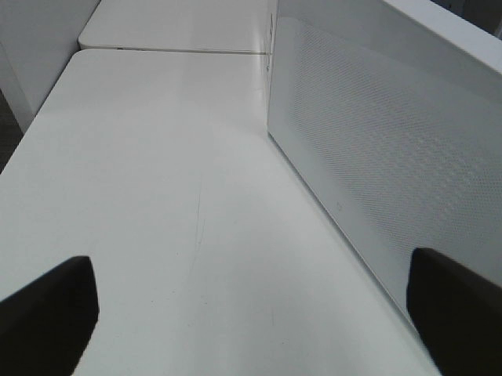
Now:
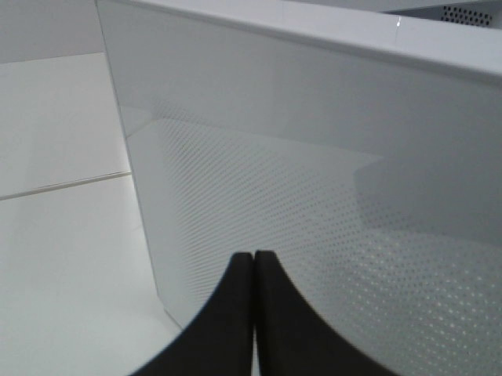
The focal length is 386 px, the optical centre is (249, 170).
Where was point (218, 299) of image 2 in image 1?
on the gripper
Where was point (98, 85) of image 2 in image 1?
out of view
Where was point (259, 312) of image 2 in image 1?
on the gripper
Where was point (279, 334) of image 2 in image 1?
on the gripper
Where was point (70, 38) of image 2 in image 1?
out of view
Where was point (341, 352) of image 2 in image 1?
on the gripper
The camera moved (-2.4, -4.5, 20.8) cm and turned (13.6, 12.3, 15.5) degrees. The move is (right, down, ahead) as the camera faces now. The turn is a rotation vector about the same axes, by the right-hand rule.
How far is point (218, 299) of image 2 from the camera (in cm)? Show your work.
In image 1: it moves with the camera, so can't triangulate
Depth ≈ 8.8 cm
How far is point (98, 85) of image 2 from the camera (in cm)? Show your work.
In image 1: out of view, so can't triangulate
Depth ≈ 77.7 cm
